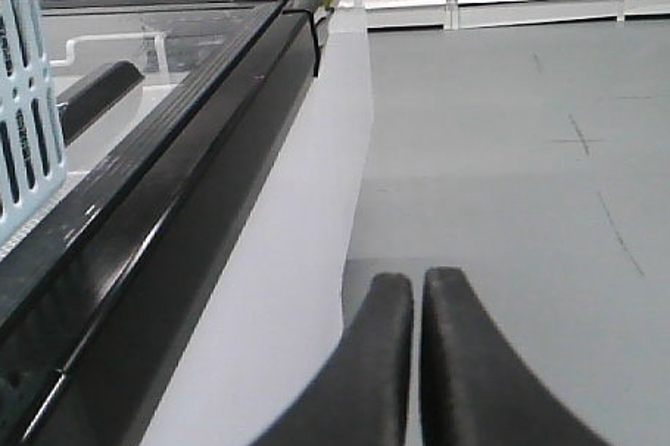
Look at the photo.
[INFO] gripper advance to level with the light blue basket at 3,96 (mm): 248
[INFO] left/right shift for the light blue basket at 3,96 (mm): 201 left
